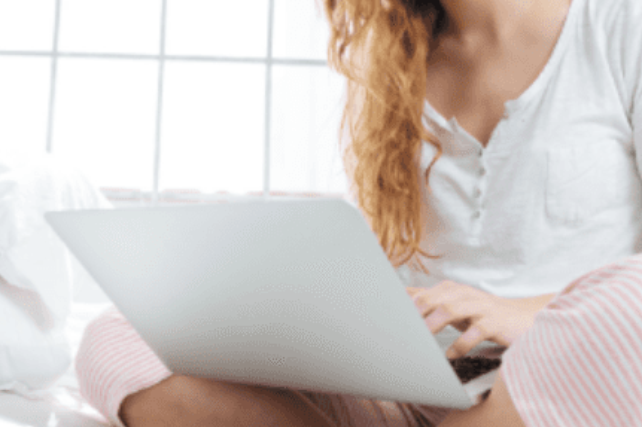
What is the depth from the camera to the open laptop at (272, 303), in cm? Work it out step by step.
Opposite edges: (48, 214), (495, 377)
True size across the line of sight ≈ 33.0 cm
Apparent size = √((495 - 48)² + (377 - 214)²) = 476 px
Focal length ≈ 850 px
Distance from the camera = focal length × true size / apparent size = 850 × 33.0 / 476 = 58.9 cm
